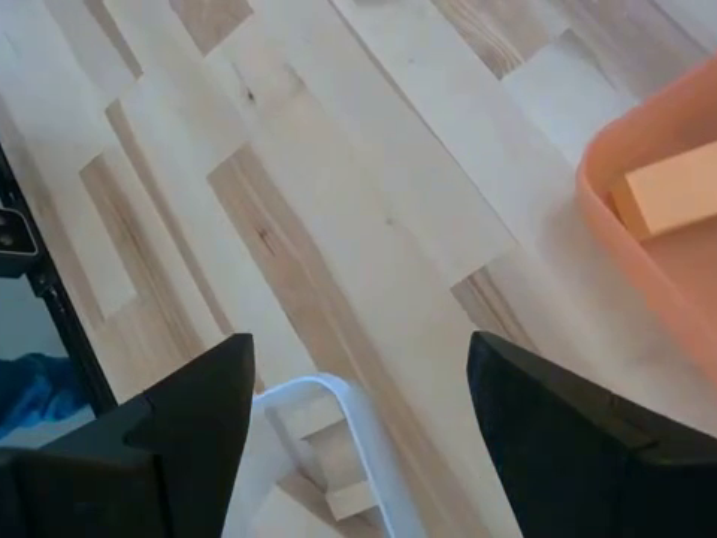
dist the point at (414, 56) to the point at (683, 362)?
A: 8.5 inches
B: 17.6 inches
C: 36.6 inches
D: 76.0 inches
A: 8.5 inches
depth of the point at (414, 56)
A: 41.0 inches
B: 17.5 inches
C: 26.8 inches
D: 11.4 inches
D: 11.4 inches
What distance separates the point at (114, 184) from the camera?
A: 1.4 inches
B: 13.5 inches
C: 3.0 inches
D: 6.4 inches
B: 13.5 inches
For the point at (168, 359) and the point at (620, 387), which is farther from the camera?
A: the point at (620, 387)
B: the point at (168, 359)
B: the point at (168, 359)
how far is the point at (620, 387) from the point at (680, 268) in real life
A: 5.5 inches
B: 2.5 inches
B: 2.5 inches
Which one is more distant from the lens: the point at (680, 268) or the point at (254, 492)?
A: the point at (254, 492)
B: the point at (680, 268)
A: the point at (254, 492)
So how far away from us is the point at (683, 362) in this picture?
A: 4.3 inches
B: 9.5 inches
B: 9.5 inches
